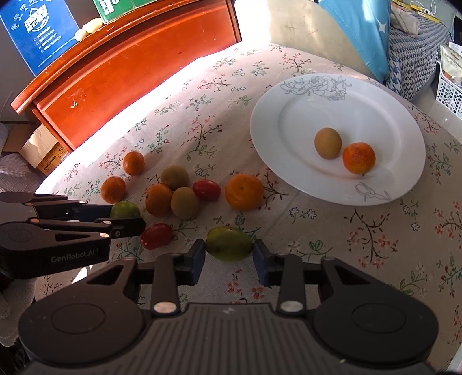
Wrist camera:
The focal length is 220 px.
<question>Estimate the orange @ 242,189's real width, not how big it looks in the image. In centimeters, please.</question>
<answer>roughly 3.3 cm</answer>
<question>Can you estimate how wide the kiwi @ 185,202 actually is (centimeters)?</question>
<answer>Close to 2.6 cm.</answer>
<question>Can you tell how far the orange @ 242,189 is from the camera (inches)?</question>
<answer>Close to 7.0 in.</answer>
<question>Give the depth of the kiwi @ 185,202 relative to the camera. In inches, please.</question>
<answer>Maybe 7.4 in.</answer>
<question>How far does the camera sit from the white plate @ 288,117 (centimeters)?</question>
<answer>23.3 cm.</answer>
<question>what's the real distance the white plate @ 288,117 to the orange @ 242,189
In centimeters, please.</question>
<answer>Straight line: 11.7 cm.</answer>
